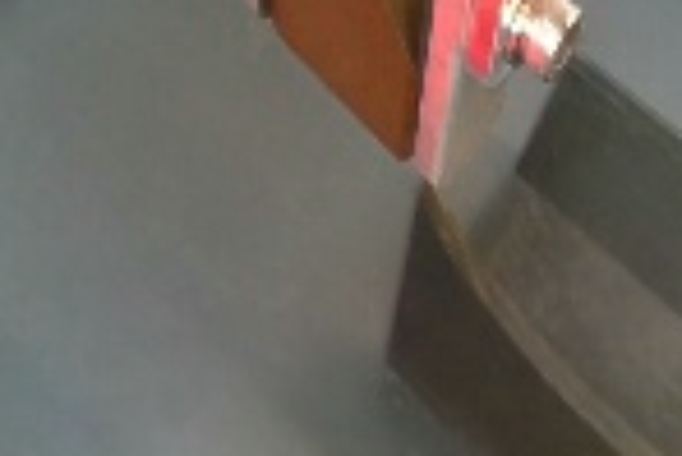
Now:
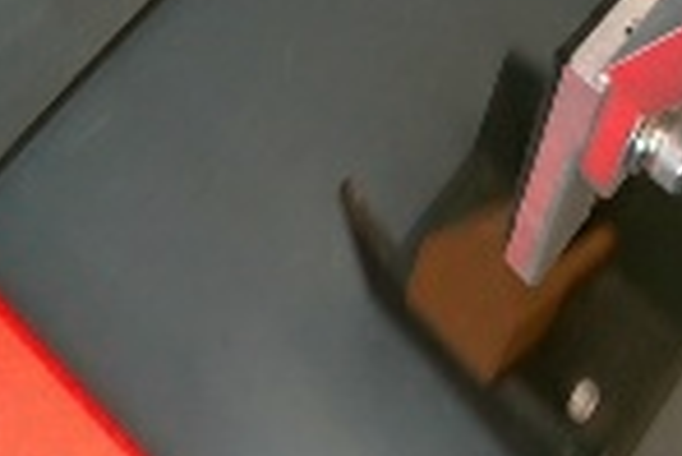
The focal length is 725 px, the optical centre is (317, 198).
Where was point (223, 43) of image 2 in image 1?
[160, 4]
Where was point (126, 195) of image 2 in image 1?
[15, 190]
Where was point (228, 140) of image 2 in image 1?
[171, 129]
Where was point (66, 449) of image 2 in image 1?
out of view
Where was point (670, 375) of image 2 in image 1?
out of view
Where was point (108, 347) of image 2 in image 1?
out of view
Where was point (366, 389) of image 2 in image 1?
out of view
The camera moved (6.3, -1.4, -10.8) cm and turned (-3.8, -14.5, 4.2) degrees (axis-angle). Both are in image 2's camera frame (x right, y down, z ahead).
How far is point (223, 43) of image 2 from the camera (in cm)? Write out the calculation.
Same point in image 1: (160, 4)
Lens distortion: small, but non-square pixels can throw off triangulation
Depth by eye: about 42.9 cm
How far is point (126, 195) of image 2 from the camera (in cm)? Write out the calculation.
Same point in image 1: (15, 190)
Lens distortion: small
Without the rotation = (15, 190) rotated by (3.8, 14.5, -4.2) degrees = (212, 158)
Shift in x = 212 - 126 = 86 px
Pixels from centre = 212 - 317 = -105 px
Depth = (focal length * move right - pixels from centre * move ahead) / shift = (725 * 6.3 - (-105) * (-10.8)) / 86 = (4567.5 - 1134) / 86 = 3433.5 / 86 = 39.9 cm
